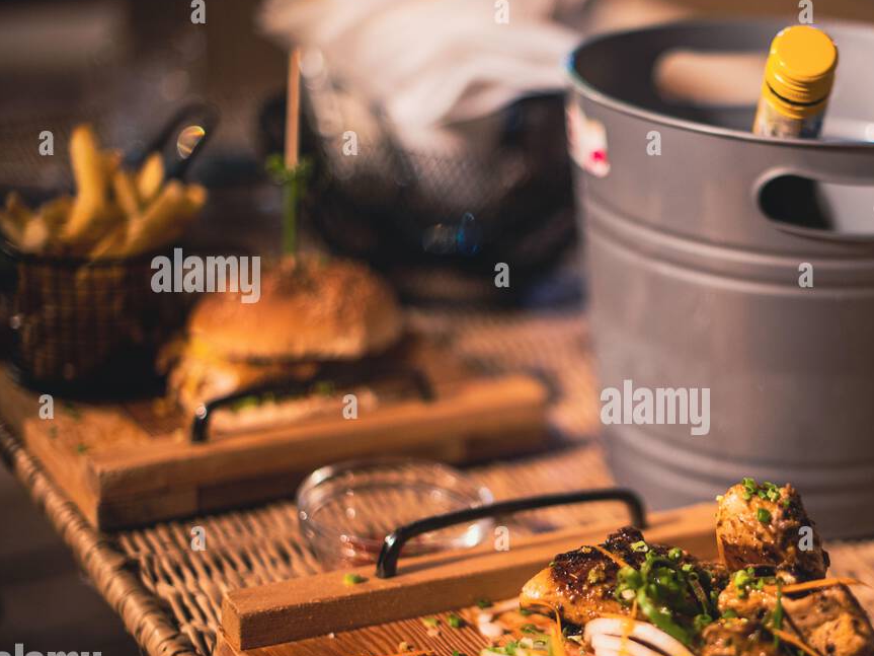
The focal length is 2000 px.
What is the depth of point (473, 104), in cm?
107.4
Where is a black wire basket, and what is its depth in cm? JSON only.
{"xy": [441, 195], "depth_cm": 107.9}
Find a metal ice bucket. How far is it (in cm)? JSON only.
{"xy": [791, 265], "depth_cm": 83.6}
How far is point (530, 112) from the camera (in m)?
1.08
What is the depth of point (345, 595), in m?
0.79
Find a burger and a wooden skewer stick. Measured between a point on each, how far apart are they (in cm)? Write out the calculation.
Burger: at (286, 337), depth ≈ 93.9 cm
Wooden skewer stick: at (291, 153), depth ≈ 98.0 cm
Difference in the image plane ≈ 9.2 cm
Depth difference = 98.0 − 93.9 = 4.1 cm
Total distance = √(difference in the image plane² + depth difference²) = √(9.2² + 4.1²) = 10.1 cm
